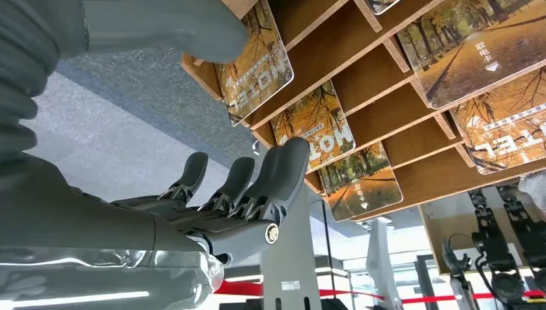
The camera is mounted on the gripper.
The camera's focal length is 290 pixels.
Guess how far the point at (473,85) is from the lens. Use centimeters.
13.8 centimeters

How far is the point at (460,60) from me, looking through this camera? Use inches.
5.5 inches

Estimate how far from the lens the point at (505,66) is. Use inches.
5.2 inches

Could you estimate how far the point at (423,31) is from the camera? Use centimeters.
15.0 centimeters

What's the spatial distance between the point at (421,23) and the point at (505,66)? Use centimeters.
4.4 centimeters

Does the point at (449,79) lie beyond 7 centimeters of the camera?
Yes

